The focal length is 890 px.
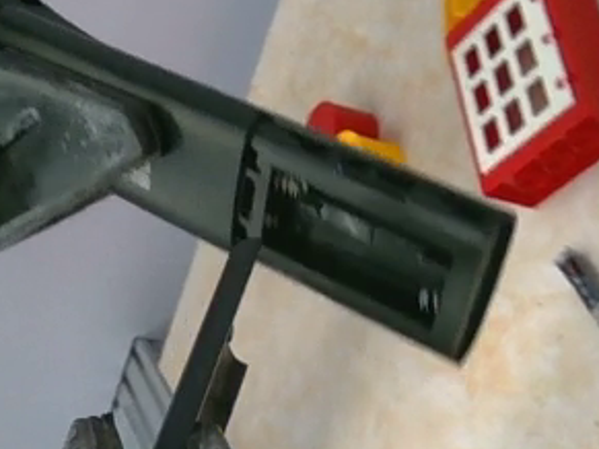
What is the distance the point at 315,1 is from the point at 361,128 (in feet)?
0.497

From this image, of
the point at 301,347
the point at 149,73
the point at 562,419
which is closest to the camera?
the point at 149,73

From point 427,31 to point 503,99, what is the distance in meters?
0.132

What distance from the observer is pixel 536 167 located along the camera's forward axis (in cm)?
41.3

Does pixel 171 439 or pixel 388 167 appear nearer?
pixel 171 439

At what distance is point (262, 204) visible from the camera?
0.211 metres

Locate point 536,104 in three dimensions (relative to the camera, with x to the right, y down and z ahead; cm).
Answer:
(10.0, -5.0, 40.4)

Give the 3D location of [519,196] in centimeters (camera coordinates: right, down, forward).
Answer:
(9.9, -1.2, 42.9)

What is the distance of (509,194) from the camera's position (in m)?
0.427

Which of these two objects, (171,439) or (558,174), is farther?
(558,174)

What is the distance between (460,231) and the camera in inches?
7.41

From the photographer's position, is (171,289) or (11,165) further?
(171,289)

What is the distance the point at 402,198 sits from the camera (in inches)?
7.57

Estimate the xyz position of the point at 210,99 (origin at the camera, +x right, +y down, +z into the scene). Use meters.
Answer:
(-0.021, -0.029, 0.214)

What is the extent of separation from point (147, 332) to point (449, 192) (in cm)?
68.9

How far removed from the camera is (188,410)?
13.5 cm

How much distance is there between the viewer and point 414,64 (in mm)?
546

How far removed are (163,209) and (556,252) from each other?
24.5 cm

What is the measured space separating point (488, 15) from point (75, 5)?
1.265 feet

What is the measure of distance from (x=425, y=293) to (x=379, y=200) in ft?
0.074

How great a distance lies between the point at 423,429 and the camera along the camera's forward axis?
1.549ft

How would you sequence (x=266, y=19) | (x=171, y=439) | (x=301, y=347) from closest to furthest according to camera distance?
(x=171, y=439)
(x=301, y=347)
(x=266, y=19)

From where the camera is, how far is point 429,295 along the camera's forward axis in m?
0.196
